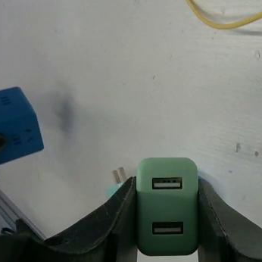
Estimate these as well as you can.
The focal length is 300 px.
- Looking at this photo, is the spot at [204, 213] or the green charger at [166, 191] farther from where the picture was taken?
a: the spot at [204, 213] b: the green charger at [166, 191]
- b
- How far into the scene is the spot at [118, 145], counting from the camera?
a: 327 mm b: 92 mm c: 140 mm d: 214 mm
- a
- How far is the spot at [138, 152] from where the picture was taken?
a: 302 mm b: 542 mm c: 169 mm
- a
